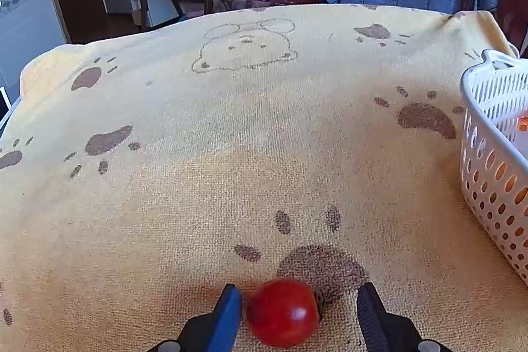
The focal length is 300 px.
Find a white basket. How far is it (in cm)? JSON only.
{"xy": [523, 216], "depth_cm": 10.5}
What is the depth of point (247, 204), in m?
0.16
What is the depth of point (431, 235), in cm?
15.4
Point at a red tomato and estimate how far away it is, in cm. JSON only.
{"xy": [283, 317], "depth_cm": 11.0}
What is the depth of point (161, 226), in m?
0.15
